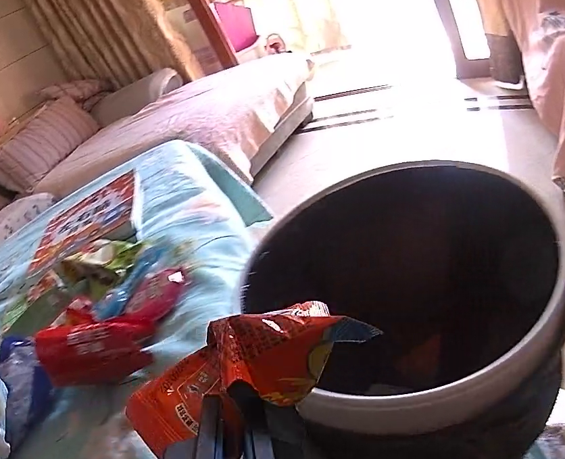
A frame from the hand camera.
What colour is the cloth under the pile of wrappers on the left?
The cloth is light blue.
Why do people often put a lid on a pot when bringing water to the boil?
A lid traps heat, so the water boils sooner.
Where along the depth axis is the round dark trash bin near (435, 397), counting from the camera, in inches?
5.8
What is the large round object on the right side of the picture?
A trash bin
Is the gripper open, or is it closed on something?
The gripper is closed on a crumpled wrapper.
